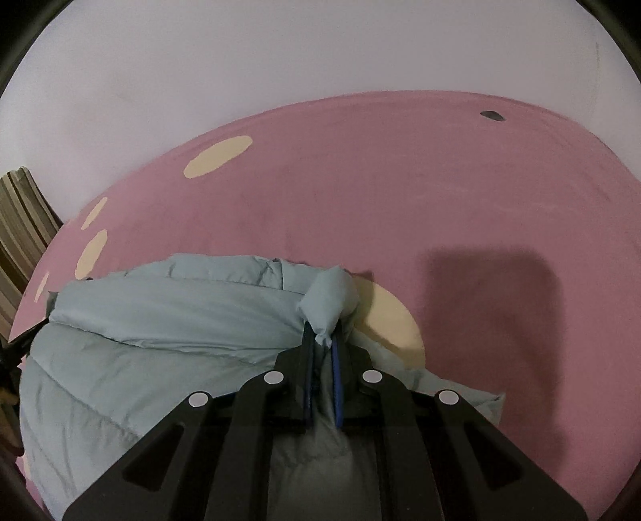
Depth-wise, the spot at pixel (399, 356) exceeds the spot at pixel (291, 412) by 44 mm.
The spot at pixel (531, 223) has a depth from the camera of 129 mm.
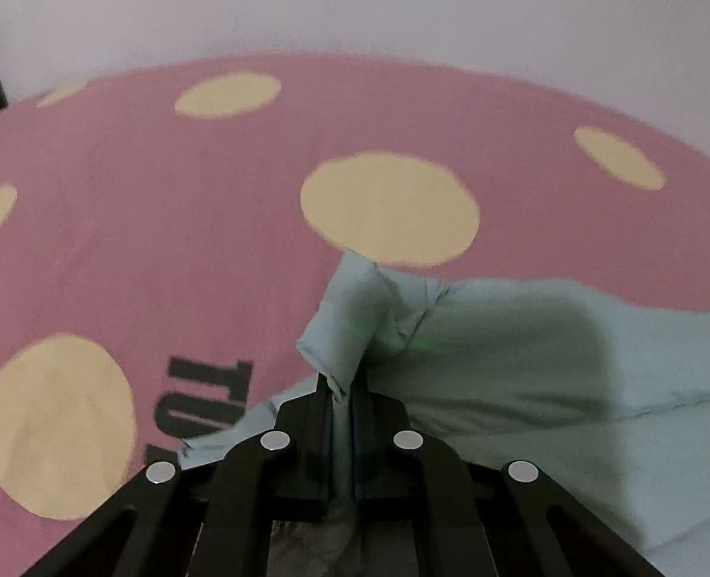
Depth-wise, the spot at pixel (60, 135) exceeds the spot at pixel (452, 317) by 149 mm.
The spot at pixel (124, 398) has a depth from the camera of 130 mm.
